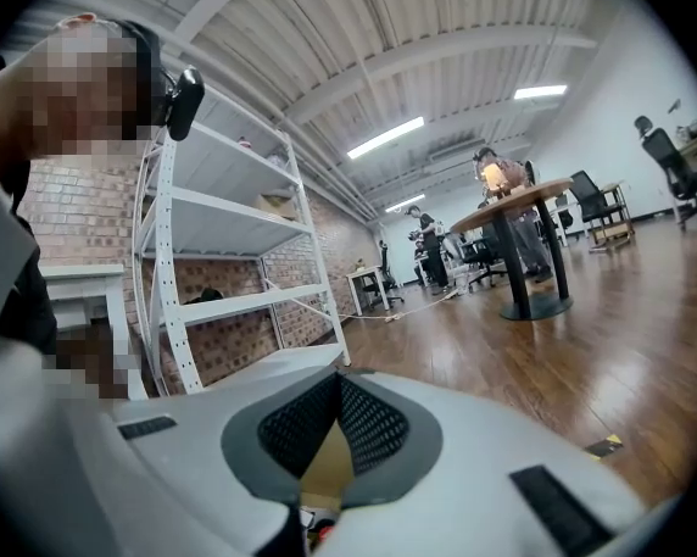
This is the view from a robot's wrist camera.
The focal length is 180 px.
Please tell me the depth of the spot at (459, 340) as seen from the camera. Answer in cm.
105.6cm.

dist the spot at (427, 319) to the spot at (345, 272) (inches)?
71.2in.

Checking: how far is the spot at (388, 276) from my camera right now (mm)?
3229mm.

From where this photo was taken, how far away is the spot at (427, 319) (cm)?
173.2cm.

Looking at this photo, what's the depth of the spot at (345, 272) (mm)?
3253mm.

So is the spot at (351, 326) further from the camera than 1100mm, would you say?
Yes.

